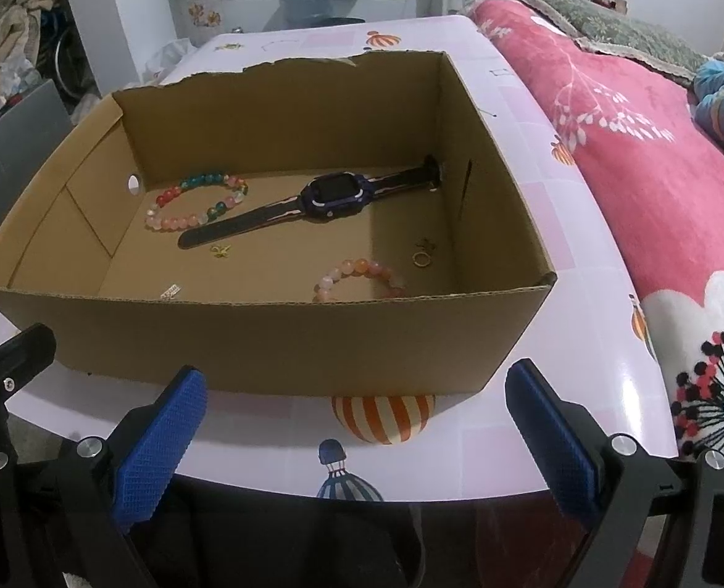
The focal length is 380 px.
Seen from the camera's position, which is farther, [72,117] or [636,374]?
[72,117]

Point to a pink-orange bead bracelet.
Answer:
[361,279]

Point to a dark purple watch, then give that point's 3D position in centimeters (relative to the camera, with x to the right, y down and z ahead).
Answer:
(321,205), at (-3.2, -6.8, 28.9)

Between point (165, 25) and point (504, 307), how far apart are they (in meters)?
2.21

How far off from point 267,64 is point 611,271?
0.31m

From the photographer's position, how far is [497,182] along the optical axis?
17.4 cm

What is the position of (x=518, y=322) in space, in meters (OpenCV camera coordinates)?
(0.062, 0.012, 0.141)

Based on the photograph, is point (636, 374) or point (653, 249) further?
point (653, 249)

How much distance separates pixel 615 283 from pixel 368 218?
201 mm

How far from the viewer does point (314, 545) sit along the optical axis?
0.17 metres

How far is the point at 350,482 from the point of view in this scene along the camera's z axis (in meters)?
0.19

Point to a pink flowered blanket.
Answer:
(697, 239)

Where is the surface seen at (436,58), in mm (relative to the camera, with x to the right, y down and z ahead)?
(59, -182, 250)

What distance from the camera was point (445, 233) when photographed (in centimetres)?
28.6

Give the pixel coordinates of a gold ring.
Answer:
(421, 259)

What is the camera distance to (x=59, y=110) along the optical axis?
103.5 centimetres

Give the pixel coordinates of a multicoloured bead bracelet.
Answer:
(197, 202)

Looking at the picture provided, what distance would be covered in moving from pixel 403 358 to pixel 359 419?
6.7cm

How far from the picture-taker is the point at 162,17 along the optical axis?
1391 mm

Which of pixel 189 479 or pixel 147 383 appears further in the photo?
pixel 147 383

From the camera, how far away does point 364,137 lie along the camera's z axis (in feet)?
1.01

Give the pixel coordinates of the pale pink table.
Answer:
[592,326]

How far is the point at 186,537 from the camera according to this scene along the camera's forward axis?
0.563 feet
